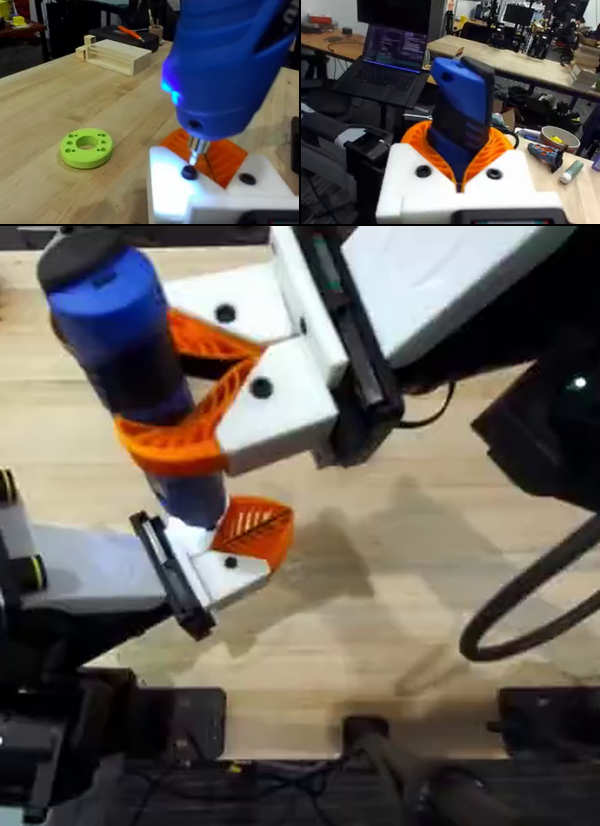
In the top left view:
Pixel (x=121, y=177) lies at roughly 0.35 m from the camera.
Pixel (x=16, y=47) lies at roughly 2.96 m from the camera.
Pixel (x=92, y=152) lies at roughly 0.36 m from the camera.
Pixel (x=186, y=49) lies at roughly 0.08 m from the camera.
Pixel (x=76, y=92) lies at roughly 0.57 m from the camera.
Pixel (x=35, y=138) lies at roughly 0.41 m from the camera.
